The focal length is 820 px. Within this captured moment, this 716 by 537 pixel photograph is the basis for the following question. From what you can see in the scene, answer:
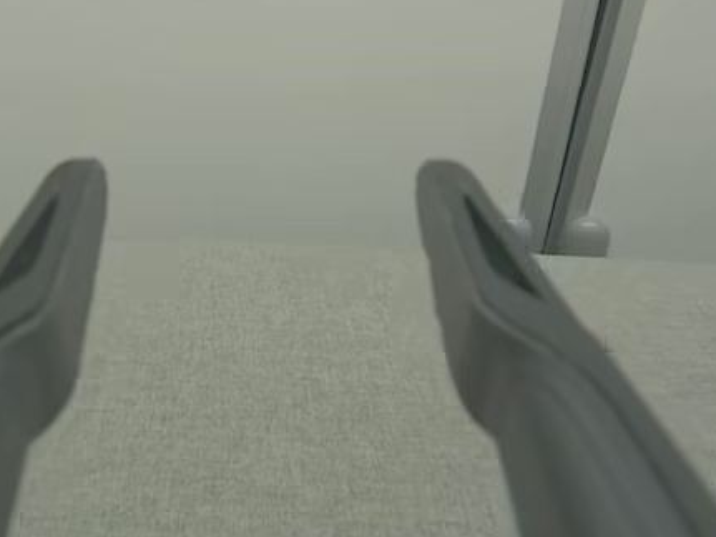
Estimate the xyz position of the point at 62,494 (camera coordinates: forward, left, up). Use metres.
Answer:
(0.264, 0.093, -0.071)

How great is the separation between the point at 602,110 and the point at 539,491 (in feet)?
2.22

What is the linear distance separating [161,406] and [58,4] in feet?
1.42

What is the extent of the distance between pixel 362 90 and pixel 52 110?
0.26 m

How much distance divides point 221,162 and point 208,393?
41.2cm

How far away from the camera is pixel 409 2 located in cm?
63.2

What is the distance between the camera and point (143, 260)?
1.291 feet

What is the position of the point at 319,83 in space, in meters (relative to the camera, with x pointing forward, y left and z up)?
(0.663, 0.032, 0.153)

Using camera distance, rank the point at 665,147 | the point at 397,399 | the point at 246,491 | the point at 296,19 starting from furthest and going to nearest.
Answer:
the point at 665,147
the point at 296,19
the point at 397,399
the point at 246,491

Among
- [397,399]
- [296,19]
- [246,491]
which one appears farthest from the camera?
[296,19]

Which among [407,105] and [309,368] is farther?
[407,105]

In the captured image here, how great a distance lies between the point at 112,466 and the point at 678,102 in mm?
592

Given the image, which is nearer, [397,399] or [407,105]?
[397,399]

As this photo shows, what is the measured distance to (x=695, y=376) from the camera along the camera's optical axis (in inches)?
13.88

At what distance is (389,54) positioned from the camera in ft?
2.14

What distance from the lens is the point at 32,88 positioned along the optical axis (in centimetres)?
64.4

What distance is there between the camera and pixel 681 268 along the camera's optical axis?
440 mm

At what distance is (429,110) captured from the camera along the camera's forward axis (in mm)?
685

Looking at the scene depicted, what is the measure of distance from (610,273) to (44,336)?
0.39 metres

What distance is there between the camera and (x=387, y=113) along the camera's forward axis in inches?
26.92

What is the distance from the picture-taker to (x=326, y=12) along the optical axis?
63.0 centimetres

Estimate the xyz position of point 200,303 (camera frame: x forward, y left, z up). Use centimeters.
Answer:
(36.6, 7.1, -1.5)
